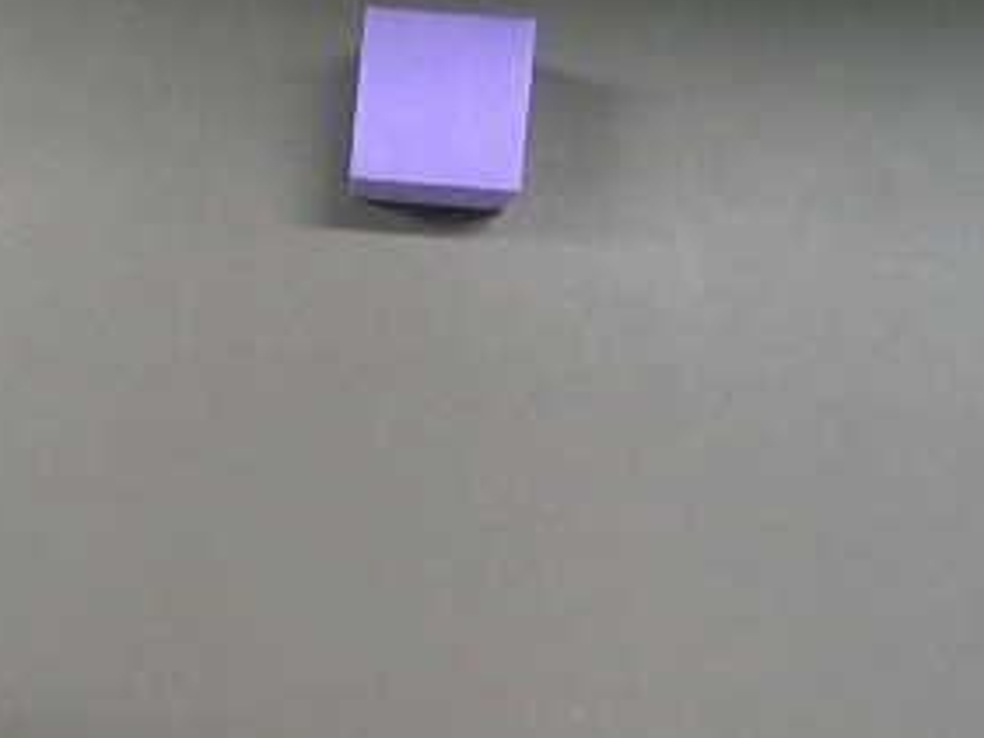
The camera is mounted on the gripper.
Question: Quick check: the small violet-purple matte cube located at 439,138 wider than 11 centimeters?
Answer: no

